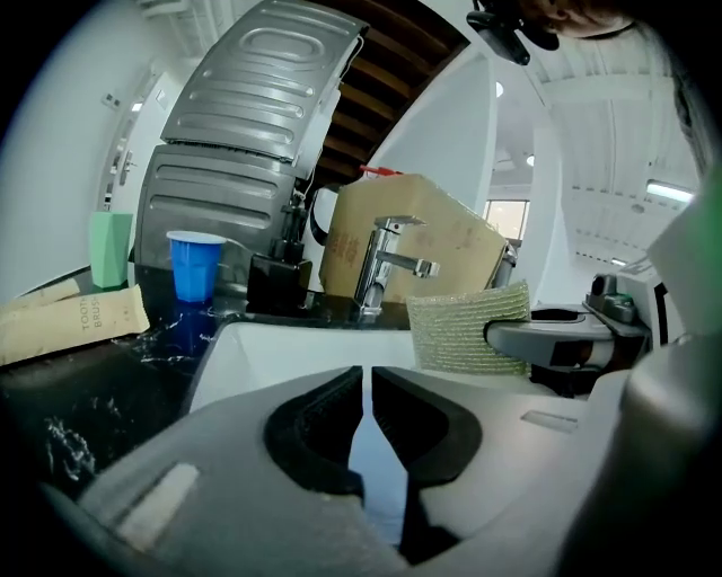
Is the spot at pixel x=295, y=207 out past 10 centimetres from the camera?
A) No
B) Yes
B
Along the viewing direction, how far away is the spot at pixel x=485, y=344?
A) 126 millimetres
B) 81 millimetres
A
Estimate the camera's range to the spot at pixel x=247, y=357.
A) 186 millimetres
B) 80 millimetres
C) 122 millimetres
A
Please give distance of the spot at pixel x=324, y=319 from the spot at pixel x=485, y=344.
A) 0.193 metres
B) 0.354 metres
A
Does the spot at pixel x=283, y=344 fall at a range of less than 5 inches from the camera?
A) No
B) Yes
A
